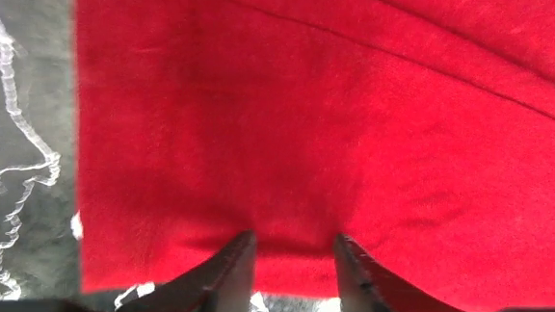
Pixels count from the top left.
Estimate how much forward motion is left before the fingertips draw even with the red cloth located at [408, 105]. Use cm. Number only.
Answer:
2.1
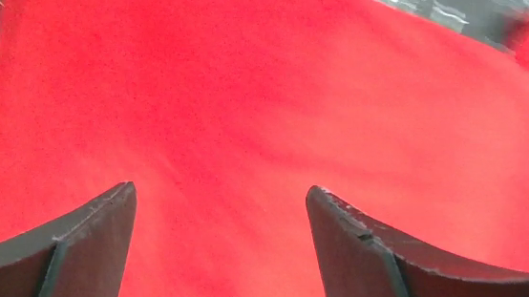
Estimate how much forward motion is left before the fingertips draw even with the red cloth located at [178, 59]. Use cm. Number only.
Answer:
13.0
